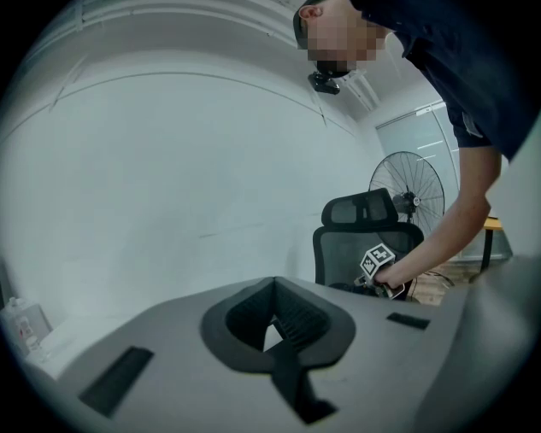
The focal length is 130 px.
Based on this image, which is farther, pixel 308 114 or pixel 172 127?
pixel 308 114

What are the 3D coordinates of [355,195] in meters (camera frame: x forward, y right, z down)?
(0.547, 0.410, -0.102)

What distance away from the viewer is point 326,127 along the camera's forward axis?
1.155 meters

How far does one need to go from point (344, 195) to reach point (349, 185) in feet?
0.689

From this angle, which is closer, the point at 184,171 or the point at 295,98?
the point at 184,171

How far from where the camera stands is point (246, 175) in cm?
67.5

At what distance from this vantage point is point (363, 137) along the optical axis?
1795mm

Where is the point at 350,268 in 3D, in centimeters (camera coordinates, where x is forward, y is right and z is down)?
(54.9, 39.5, 25.9)

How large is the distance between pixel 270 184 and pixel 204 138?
1.445ft

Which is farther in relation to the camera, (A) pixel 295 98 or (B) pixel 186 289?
(A) pixel 295 98

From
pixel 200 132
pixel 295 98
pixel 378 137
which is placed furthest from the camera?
pixel 378 137

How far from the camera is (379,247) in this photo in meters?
0.325

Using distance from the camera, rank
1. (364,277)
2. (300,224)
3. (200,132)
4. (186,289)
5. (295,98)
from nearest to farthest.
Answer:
(364,277), (186,289), (200,132), (300,224), (295,98)

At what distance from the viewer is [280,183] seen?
786 millimetres

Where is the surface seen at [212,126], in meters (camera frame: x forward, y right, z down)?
(0.585, -0.319, -0.491)

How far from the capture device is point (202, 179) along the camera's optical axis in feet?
1.835

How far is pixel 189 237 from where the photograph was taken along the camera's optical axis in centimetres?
51.3

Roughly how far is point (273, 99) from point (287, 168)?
633 mm

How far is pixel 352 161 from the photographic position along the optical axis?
1391 millimetres

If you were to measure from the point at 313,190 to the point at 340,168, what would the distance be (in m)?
0.567

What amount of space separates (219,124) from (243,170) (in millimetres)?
310

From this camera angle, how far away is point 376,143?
1.646 m

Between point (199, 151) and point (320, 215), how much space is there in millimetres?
905
